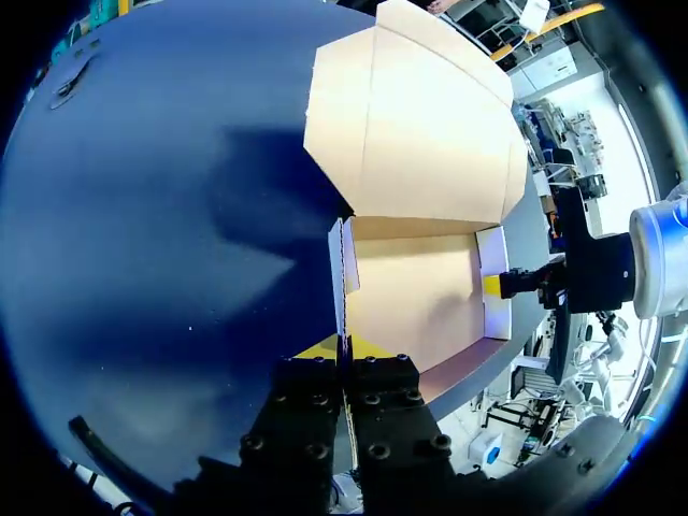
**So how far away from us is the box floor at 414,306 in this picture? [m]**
About 0.192 m from the camera.

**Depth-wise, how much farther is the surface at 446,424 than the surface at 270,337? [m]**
1.089 m behind.

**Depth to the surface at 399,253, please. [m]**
The camera is 0.191 m from the surface at 399,253.

